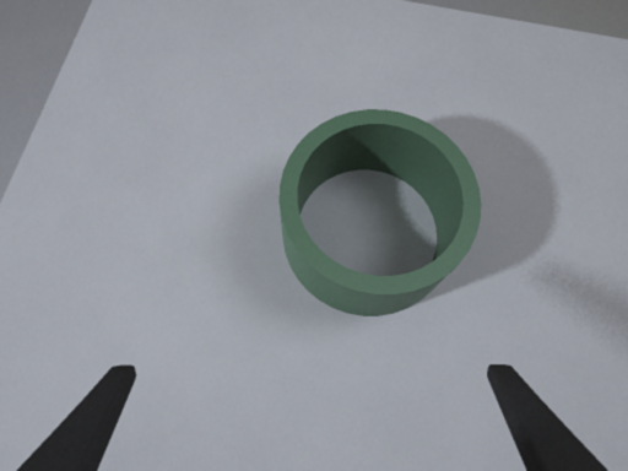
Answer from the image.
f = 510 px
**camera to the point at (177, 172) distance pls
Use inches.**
That's 11.3 in.

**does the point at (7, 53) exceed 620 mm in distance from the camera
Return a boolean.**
true

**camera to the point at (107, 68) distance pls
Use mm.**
Roughly 309 mm from the viewpoint.

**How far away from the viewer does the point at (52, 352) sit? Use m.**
0.250 m.

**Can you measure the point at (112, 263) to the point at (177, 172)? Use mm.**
61 mm

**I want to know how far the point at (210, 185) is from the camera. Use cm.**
28.3 cm or so.

